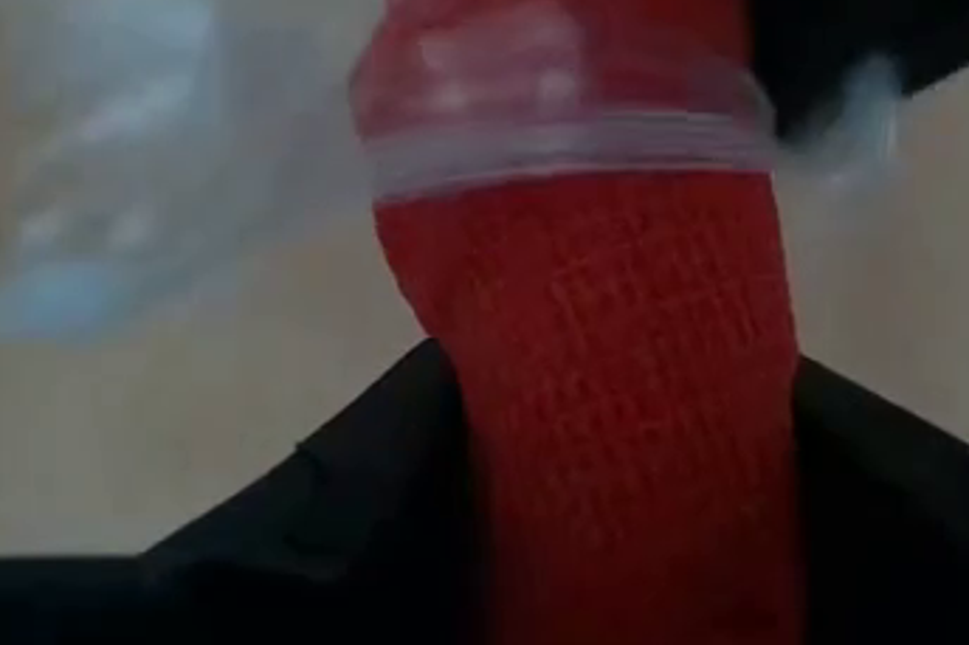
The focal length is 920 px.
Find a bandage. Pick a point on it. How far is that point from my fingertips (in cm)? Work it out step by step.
Where the fingertips would meet: at (604, 372), depth ≈ 10.9 cm
Bandage: at (576, 328), depth ≈ 8.7 cm
Ahead = object depth - fingertip depth = 8.7 - 10.9 = -2.2 cm
Right of the fingertips ≈ -0.5 cm
Down from the fingertips ≈ -0.8 cm
Total distance = √(ahead² + right² + down²) = √((-2.2)² + (-0.5)² + (-0.8)²) = 2.4 cm
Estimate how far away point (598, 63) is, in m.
0.09
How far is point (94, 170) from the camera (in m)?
0.23
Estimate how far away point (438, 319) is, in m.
0.10
